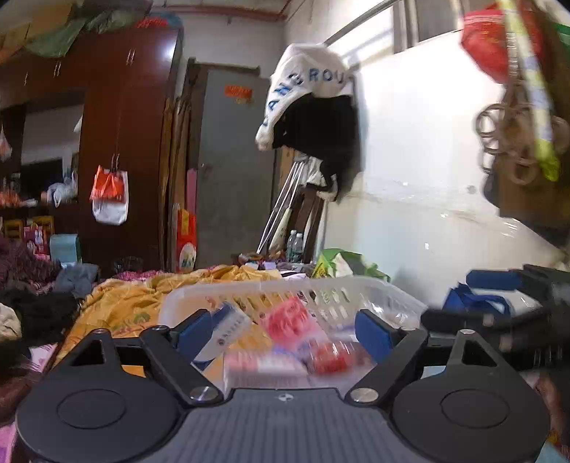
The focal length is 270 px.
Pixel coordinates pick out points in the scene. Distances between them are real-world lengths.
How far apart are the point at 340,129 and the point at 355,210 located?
16.38 inches

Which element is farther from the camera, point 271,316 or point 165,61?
point 165,61

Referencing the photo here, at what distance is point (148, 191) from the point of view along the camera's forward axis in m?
2.067

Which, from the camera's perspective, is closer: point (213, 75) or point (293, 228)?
point (293, 228)

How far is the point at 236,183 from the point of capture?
2.624m

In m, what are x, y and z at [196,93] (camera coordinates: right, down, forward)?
(-0.885, -1.415, 2.403)

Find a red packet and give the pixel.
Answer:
[331, 356]

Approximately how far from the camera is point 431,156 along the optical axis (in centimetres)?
84.8

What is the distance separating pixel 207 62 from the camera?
2406mm

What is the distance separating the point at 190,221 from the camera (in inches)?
95.42

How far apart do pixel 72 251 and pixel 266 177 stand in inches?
78.09

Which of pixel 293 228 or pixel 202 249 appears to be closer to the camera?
pixel 293 228

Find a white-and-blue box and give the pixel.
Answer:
(225, 328)

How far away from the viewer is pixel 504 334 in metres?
0.101

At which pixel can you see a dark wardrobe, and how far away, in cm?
(130, 138), 191.5 cm

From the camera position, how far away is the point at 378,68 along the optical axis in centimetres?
110.0

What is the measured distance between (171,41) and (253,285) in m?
2.495

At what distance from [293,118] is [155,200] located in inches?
57.96

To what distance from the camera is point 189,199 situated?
8.308 ft

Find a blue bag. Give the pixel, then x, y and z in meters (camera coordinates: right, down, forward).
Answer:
(475,298), at (0.546, 0.181, 0.621)

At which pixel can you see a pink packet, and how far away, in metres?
(287, 316), 0.309 metres

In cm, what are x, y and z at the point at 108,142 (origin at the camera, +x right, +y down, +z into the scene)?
(-147.7, -78.1, 184.7)

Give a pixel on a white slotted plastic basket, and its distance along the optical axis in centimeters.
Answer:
[291, 285], 33.9 centimeters
